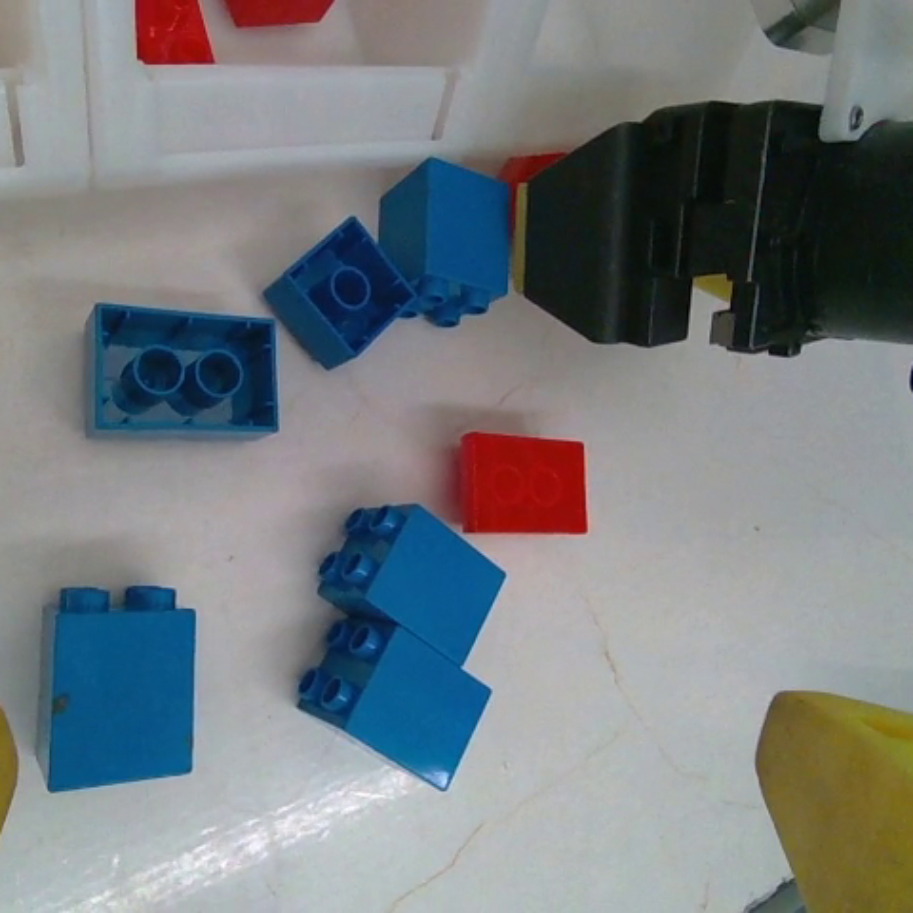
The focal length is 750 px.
Would the claim 'the blue lego at (x=343, y=293) sits to the left of the blue block at (x=115, y=712) from the camera's view' be a mistake?
Yes.
Along the image's horizontal, which way should someone push the blue lego at (x=343, y=293) to move it toward the blue block at (x=115, y=712), right or left?
Left.
Suppose the wrist-camera picture is spun 180 degrees. Of the blue block at (x=115, y=712) or the blue brick at (x=406, y=571), which ends up closer to the image's bottom?
The blue brick.
